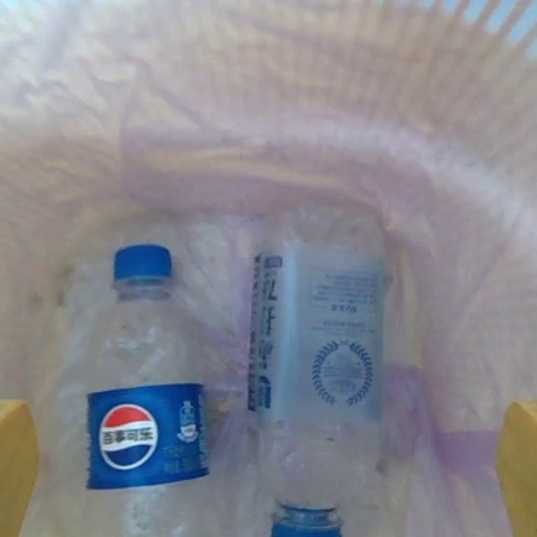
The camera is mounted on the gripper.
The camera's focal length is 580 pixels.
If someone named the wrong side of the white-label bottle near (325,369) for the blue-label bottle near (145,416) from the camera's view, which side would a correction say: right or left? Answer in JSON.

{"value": "left"}

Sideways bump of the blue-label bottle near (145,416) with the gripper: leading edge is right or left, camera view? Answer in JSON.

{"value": "left"}

